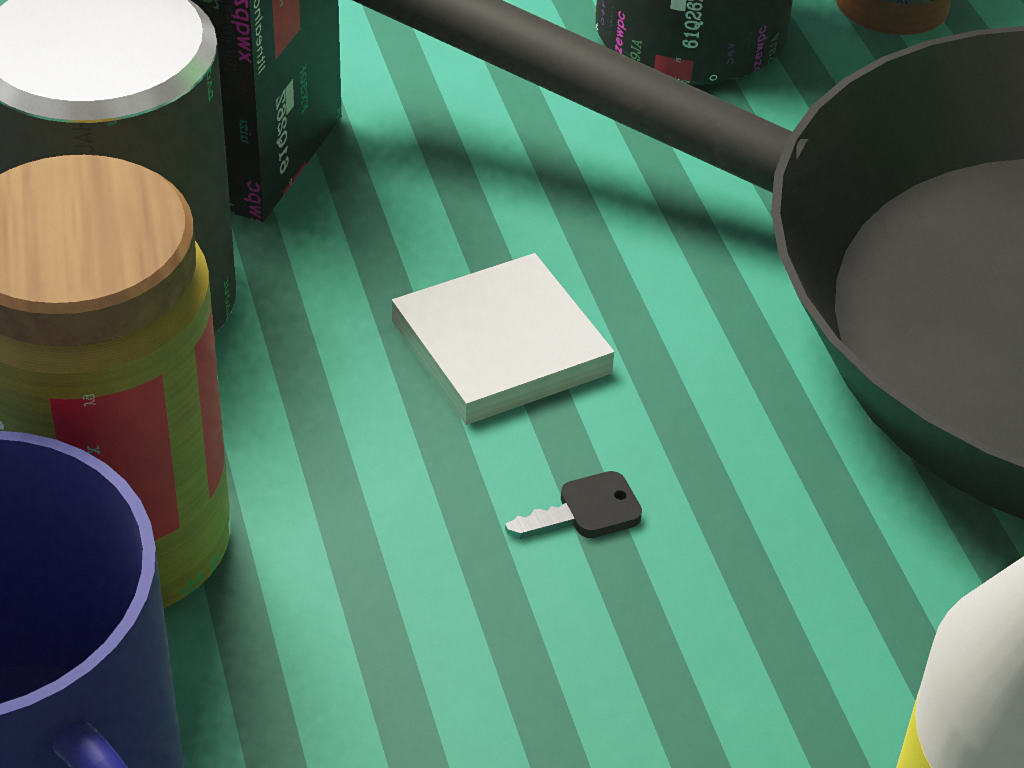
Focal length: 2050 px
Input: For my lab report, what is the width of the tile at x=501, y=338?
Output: ~5.6 cm
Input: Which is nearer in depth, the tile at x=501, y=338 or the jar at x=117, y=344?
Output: the jar
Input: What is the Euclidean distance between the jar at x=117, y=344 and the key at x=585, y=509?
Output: ~17.1 cm
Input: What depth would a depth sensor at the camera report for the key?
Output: ~63.4 cm
